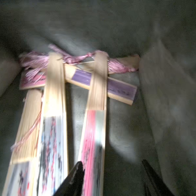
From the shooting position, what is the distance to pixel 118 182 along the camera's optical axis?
0.138 metres

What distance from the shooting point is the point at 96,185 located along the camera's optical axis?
0.134m

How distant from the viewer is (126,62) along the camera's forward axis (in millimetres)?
193

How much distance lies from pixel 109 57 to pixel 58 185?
0.188 metres

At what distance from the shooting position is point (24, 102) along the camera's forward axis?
0.183 meters

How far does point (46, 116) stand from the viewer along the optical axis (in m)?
0.163

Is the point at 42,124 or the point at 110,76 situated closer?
the point at 42,124

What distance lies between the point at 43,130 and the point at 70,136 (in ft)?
0.121

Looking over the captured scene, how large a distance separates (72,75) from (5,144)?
0.408ft

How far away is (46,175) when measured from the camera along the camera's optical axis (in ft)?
0.445

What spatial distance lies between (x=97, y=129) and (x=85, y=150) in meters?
0.031

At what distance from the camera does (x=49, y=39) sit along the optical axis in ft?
0.568

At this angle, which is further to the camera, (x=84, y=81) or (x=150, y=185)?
(x=84, y=81)

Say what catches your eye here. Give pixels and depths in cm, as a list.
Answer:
- pink-pleated fan (92,132): 15.8 cm

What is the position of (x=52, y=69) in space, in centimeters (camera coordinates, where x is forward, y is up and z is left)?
(18.7, 4.2, 7.2)

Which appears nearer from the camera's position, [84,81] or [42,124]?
[42,124]

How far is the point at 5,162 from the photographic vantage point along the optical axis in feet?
0.477

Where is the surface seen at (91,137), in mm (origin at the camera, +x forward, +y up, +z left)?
(156, -52, 8)
